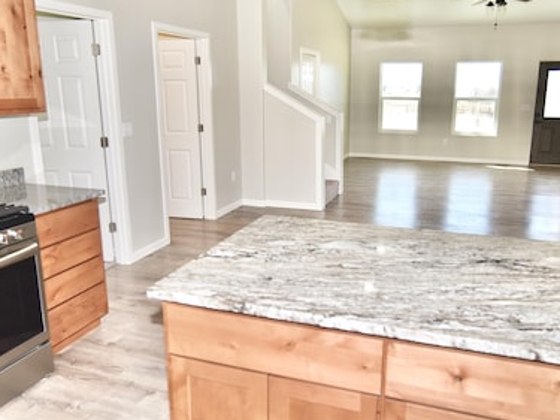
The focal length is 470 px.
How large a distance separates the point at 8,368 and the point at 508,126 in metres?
9.92

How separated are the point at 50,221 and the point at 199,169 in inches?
118

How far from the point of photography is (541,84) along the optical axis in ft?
30.3

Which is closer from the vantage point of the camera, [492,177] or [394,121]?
[492,177]

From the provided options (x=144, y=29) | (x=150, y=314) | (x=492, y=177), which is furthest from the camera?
(x=492, y=177)

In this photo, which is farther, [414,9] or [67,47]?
[414,9]

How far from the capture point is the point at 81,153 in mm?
4025

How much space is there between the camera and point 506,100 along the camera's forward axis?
9.57 metres

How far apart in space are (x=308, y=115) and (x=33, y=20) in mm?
3530

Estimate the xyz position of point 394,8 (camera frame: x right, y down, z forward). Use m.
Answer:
(2.25, -3.92, 8.82)

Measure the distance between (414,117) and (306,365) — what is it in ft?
32.4

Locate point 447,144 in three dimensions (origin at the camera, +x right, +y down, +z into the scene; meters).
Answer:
(3.76, -1.48, 10.22)

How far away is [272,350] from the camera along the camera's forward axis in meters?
1.34

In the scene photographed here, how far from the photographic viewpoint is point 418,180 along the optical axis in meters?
8.03

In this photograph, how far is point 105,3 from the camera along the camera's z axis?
3.69 metres

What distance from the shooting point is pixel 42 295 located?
2514 millimetres

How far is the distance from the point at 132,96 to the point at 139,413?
277 cm

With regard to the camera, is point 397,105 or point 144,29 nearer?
point 144,29

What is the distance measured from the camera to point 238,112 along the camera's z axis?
6.06 metres

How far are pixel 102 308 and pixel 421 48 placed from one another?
9105 millimetres

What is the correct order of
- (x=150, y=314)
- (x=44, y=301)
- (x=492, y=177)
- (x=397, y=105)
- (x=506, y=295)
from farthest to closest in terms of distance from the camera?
(x=397, y=105) → (x=492, y=177) → (x=150, y=314) → (x=44, y=301) → (x=506, y=295)

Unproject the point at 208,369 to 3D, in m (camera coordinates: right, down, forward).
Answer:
(-0.22, 0.49, 1.45)

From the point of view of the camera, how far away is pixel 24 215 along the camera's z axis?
2.34 meters
